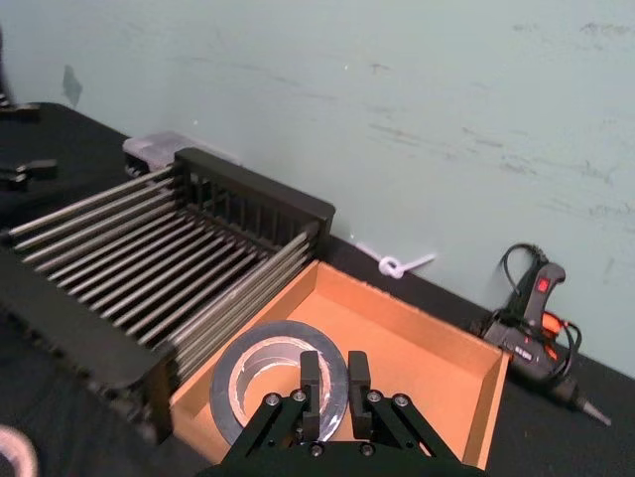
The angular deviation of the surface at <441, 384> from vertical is 89°.
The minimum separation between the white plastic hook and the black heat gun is 2.8 inches.
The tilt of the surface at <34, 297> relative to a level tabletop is 2°.
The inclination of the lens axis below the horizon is 35°.
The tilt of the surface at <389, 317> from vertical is 3°.
